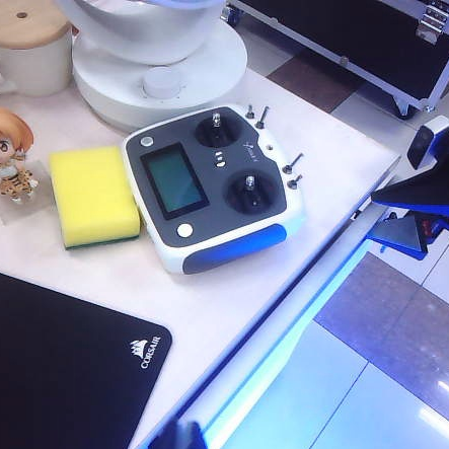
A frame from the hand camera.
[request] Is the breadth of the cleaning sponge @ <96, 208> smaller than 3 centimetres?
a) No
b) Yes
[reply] a) No
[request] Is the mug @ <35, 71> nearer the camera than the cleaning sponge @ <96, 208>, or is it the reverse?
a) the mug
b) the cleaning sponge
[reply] b) the cleaning sponge
